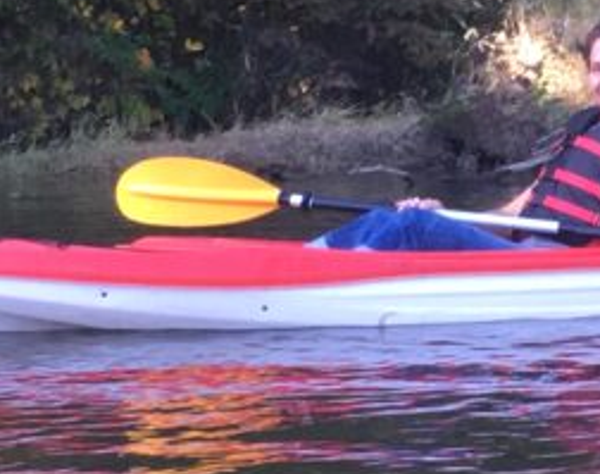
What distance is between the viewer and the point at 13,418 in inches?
285

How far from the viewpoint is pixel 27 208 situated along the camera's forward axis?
14.7 metres

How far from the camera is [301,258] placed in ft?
29.1

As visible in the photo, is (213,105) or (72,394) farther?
(213,105)

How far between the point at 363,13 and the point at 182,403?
46.2ft

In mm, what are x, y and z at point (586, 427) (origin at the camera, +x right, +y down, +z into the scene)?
(803, 534, 6804)

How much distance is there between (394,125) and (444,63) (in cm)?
175

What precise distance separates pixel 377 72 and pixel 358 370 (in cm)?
1373

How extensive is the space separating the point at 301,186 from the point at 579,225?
8432 mm

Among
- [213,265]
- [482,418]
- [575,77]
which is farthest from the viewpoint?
[575,77]

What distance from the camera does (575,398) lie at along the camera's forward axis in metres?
7.32

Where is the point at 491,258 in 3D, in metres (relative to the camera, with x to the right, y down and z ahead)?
(0.69, 0.08, 8.82)

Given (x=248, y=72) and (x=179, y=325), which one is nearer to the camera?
(x=179, y=325)

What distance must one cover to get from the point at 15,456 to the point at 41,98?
1355 cm

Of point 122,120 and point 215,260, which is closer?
point 215,260

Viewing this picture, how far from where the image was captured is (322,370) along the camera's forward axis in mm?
8083

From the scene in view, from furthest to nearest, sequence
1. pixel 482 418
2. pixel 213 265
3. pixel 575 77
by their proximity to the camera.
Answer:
pixel 575 77, pixel 213 265, pixel 482 418

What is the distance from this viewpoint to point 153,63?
21.2 metres

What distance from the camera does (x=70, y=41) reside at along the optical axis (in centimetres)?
2012

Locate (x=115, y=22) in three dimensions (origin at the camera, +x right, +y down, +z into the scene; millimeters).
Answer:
(-1556, -1811, 20728)

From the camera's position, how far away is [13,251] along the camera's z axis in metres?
8.80

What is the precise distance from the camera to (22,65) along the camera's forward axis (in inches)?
783

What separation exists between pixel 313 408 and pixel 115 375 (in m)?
1.04
